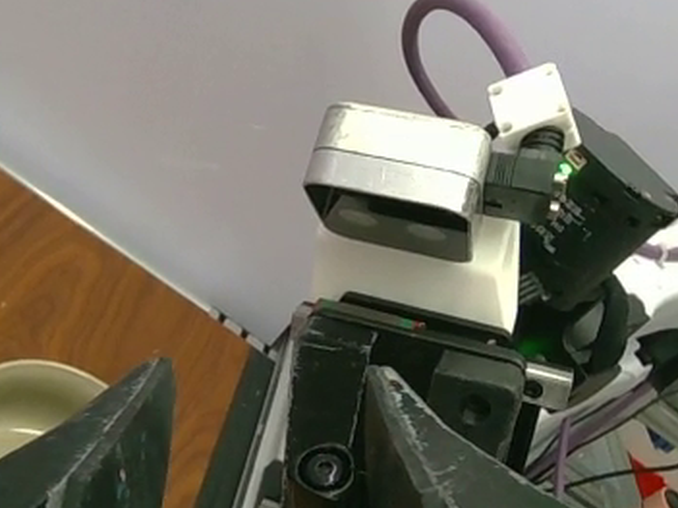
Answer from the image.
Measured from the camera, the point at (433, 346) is 20.2 centimeters away.
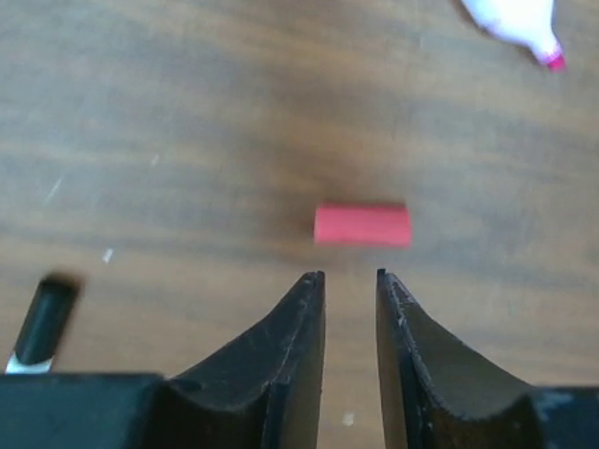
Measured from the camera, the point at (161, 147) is 17.4 centimeters away.
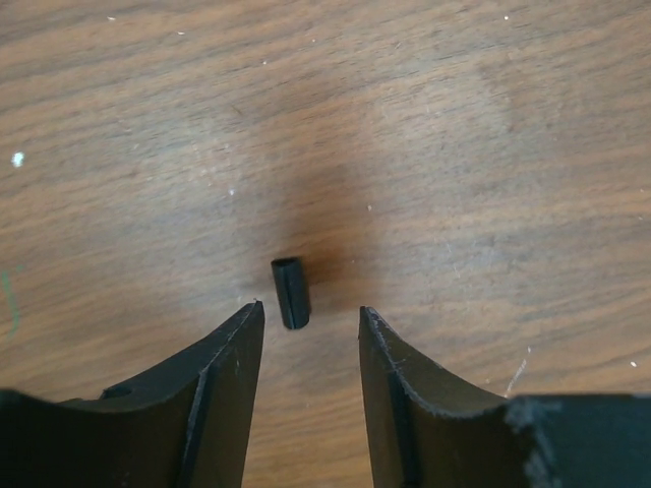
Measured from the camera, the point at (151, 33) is 14.8 centimeters away.
